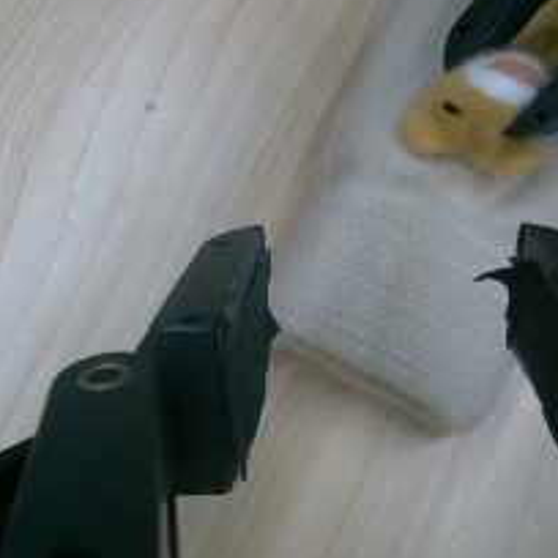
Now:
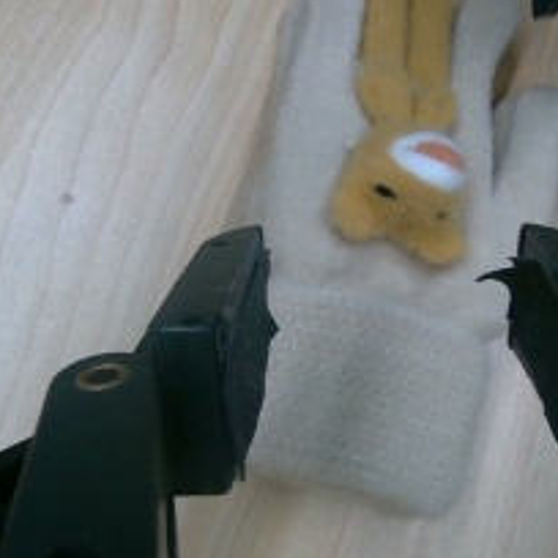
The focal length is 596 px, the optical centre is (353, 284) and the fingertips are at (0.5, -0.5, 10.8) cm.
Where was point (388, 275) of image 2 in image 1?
[453, 190]
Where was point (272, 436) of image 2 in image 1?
[321, 314]
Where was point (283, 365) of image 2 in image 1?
[342, 253]
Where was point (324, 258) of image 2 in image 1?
[396, 164]
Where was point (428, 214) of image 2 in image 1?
[493, 131]
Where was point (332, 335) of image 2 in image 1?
[393, 235]
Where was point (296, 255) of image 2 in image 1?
[372, 157]
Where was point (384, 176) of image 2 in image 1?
[452, 93]
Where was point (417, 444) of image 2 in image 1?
[454, 353]
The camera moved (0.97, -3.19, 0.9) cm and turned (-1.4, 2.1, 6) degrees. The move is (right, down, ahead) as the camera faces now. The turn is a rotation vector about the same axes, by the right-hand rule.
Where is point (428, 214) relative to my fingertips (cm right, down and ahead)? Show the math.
Same point in image 1: (493, 131)
Lens distortion: small
With the camera's turn undone = (493, 131) rotated by (1.4, -2.1, -6) degrees = (454, 104)
Disparity in y = 104 - 214 = -110 px
Pixels from centre = 104 - 284 = -180 px
Depth = (focal length * move down - pixels from centre * move ahead) / disparity = (596 * (-3.19) - (-180) * 0.9) / (-110) = (-1901.24 - (-162)) / (-110) = -1739.24 / (-110) = 15.8 cm
Right of the camera = (x - centre x) * depth / focal length = (428 - 353) * 15.8 / 596 = 2.0 cm
Down from the camera = (y - centre y) * depth / focal length = (214 - 284) * 15.8 / 596 = -1.9 cm
Offset = (right, down, depth) - fingertips = (2.0, -1.9, 15.8) - (0.5, -0.5, 10.8) = (1.5, -1.4, 5.0) cm
Between the fingers? no
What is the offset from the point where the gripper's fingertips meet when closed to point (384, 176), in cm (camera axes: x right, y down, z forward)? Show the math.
Same point in image 1: (452, 93)
Lens distortion: small
With the camera's turn undone = (452, 93) rotated by (1.4, -2.1, -6) degrees = (409, 70)
Disparity in y = 70 - 176 = -106 px
Pixels from centre = 70 - 284 = -214 px
Depth = (focal length * move down - pixels from centre * move ahead) / disparity = (596 * (-3.19) - (-214) * 0.9) / (-106) = (-1901.24 - (-192.6)) / (-106) = -1708.64 / (-106) = 16.1 cm
Right of the camera = (x - centre x) * depth / focal length = (384 - 353) * 16.1 / 596 = 0.8 cm
Down from the camera = (y - centre y) * depth / focal length = (176 - 284) * 16.1 / 596 = -2.9 cm
Offset = (right, down, depth) - fingertips = (0.8, -2.9, 16.1) - (0.5, -0.5, 10.8) = (0.3, -2.4, 5.3) cm
Between the fingers? no
